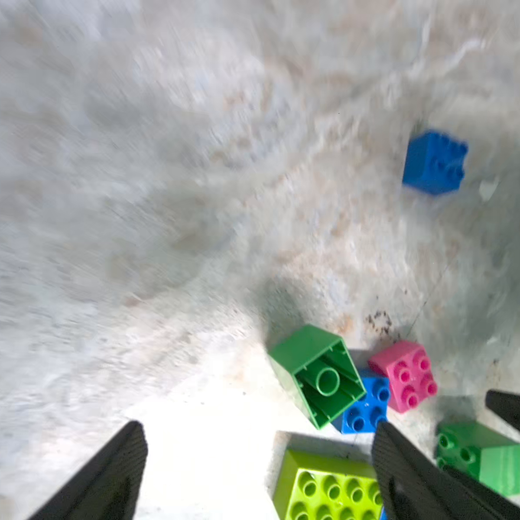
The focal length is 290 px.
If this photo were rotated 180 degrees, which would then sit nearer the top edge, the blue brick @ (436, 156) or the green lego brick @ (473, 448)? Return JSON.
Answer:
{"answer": "the green lego brick"}
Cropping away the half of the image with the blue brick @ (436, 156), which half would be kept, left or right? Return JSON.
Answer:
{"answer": "left"}
